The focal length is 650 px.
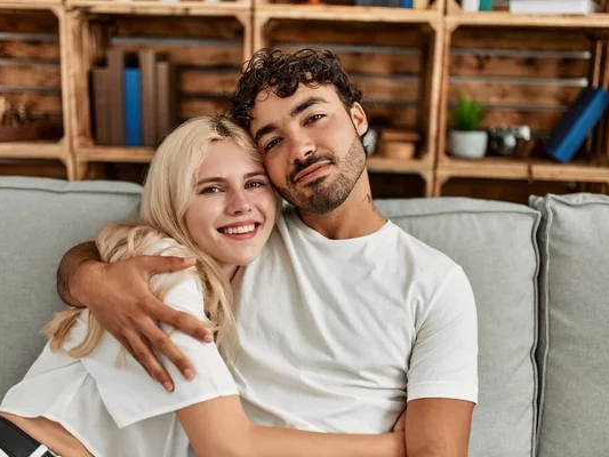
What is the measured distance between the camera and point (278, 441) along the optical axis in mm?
1056

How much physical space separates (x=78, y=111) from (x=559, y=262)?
149 cm

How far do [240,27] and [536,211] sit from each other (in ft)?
4.29

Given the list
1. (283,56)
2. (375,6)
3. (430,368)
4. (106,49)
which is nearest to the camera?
(430,368)

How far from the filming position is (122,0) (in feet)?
6.36

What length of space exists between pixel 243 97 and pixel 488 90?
128cm

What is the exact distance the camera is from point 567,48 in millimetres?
2288

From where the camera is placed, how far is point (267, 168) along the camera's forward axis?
4.16ft

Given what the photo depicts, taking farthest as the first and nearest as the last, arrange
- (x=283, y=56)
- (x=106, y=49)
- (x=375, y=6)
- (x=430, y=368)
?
(x=106, y=49)
(x=375, y=6)
(x=283, y=56)
(x=430, y=368)

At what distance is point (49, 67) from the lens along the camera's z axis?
7.83ft

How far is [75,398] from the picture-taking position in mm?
1129

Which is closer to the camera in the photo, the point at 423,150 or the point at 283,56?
the point at 283,56

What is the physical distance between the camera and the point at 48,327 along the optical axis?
1203mm

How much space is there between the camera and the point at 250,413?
1.20 meters

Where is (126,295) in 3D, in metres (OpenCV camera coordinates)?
(-0.29, 0.11, 1.08)

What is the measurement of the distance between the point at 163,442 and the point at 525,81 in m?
1.81

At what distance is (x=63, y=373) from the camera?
1158mm

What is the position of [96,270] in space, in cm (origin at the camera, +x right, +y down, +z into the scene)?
(-37, 7, 116)

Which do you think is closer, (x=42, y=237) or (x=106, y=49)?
(x=42, y=237)

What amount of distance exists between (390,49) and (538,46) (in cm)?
52

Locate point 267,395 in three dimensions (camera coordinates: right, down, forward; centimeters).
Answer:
(-7, 31, 120)

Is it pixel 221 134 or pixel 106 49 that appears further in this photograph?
pixel 106 49

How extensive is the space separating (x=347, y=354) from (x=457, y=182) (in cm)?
138
